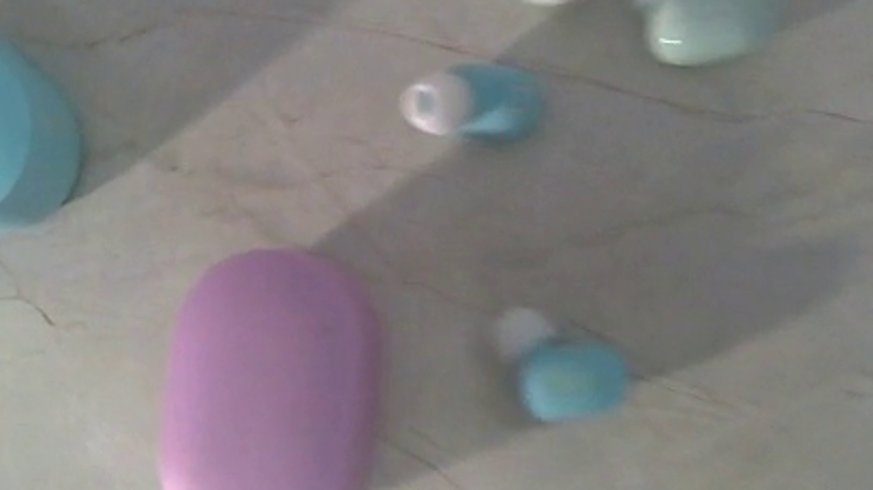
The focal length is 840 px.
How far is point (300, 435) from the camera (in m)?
0.160
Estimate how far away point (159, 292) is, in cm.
19.6
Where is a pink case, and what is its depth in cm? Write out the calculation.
Pixel: (272, 366)
Endpoints: (164, 387), (376, 417)
Apparent size = √((376 - 164)² + (417 - 387)²) = 214 px
True size ≈ 4.3 cm
Depth = focal length · true size / apparent size = 840 · 4.3 / 214 = 16.9 cm
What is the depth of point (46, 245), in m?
0.204
